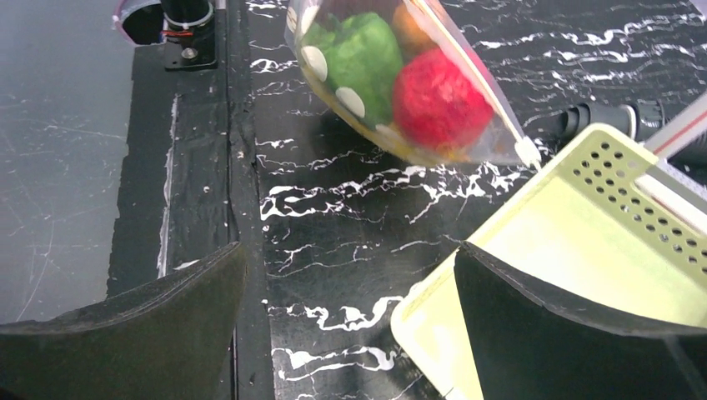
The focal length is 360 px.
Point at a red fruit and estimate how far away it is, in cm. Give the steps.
Pixel: (443, 112)
Edges: (402, 69), (469, 144)
Apparent size = √((469 - 402)² + (144 - 69)²) = 101 px
Actual size ≈ 7.1 cm
Distance from the camera = focal length × actual size / apparent size = 360 × 7.1 / 101 = 25.3 cm
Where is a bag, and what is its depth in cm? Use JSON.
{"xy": [393, 70], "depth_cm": 25.6}
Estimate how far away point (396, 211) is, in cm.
39.6
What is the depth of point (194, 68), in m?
0.485
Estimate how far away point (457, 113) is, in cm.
24.5
